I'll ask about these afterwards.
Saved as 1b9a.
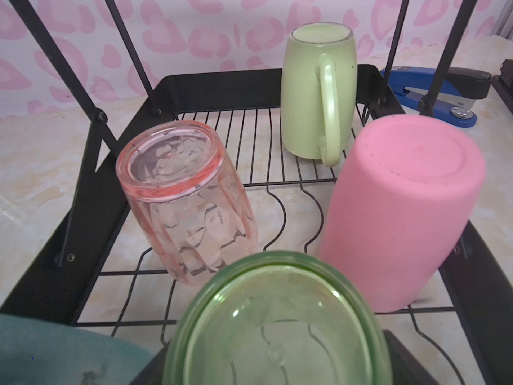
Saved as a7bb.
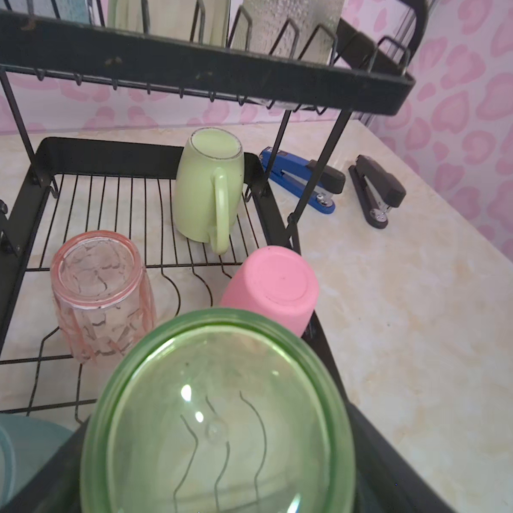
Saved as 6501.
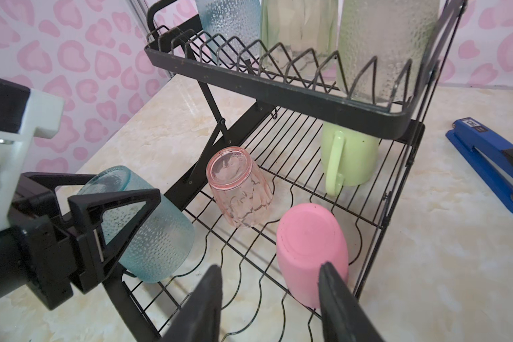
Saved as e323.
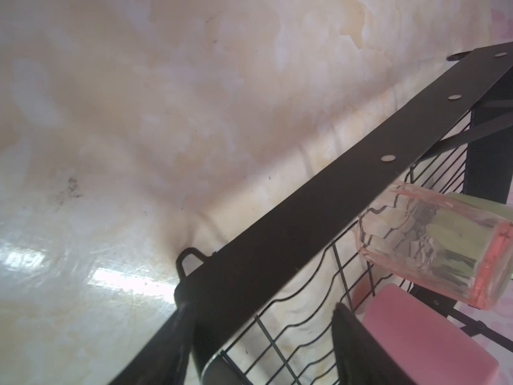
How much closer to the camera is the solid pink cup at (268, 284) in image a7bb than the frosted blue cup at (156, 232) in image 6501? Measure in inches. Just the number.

1.3

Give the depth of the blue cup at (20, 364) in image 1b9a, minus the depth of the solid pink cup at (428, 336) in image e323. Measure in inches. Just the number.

-5.5

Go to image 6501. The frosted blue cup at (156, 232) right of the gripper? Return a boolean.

False

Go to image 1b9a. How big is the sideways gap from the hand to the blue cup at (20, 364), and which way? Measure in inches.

left 3.4

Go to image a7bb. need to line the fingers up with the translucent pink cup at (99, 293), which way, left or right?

left

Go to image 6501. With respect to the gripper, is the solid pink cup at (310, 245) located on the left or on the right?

right

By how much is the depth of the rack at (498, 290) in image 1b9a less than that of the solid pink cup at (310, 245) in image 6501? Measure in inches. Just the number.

2.5

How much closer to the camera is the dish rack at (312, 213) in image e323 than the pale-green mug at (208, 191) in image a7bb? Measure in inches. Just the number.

7.0

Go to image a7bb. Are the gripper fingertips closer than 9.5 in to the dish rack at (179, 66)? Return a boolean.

True

